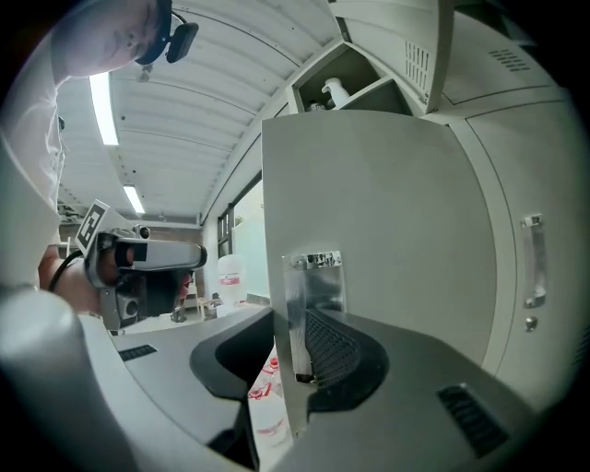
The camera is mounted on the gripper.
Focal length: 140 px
Along the viewing direction, how far away is the surface at (x=199, y=213)?
374 cm
The surface at (x=273, y=113) or the latch plate at pixel (x=312, y=296), farther from camera?
the surface at (x=273, y=113)
From where this photo was taken, how far away is the surface at (x=259, y=284)?
204 cm
Report the depth value at the surface at (x=196, y=166).
193 cm
how far away is the surface at (x=311, y=298) from the camera in this shot
10 cm
Report the depth value at the surface at (x=231, y=258).
126 cm
Along the viewing direction, how far away is the surface at (x=191, y=213)?
360 cm
